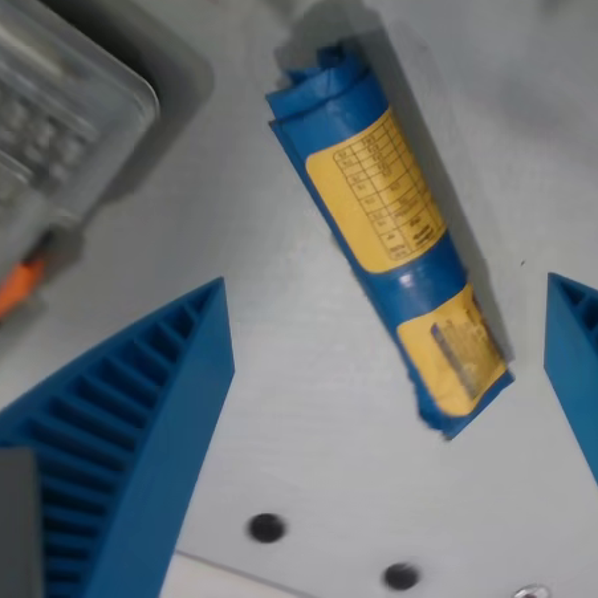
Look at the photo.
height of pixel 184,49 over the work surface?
Approx. 0 millimetres
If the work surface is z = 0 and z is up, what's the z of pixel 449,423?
Approx. 28 millimetres
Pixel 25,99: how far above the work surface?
Approx. 20 millimetres
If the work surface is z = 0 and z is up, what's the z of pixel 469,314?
Approx. 26 millimetres
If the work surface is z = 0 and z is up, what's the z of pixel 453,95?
Approx. 0 millimetres
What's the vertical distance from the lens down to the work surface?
Approx. 283 millimetres
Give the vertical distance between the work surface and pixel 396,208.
Approx. 29 millimetres
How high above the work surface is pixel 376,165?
Approx. 29 millimetres
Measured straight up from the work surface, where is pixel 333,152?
Approx. 27 millimetres
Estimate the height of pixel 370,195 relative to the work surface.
Approx. 28 millimetres
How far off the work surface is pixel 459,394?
Approx. 28 millimetres
